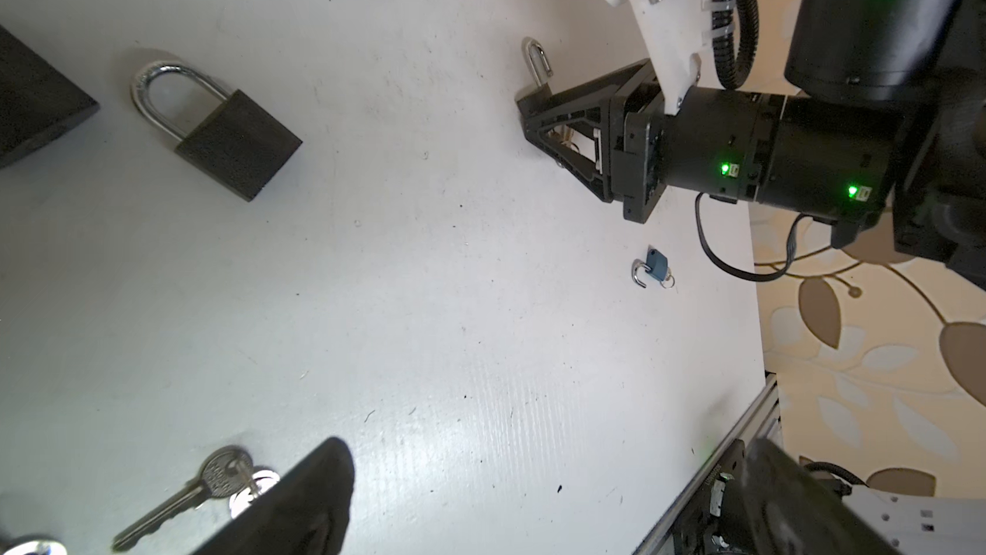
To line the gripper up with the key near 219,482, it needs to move 127 millimeters to the left.
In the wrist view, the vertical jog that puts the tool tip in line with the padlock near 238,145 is 49 millimeters up.
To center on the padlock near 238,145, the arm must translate left.
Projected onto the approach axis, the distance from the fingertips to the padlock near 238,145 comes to 94 millimeters.
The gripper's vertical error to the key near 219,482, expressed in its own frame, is 58 millimeters down.
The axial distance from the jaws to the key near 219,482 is 35 millimeters.
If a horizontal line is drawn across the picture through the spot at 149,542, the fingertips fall above it.
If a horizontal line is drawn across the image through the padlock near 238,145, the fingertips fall below it.
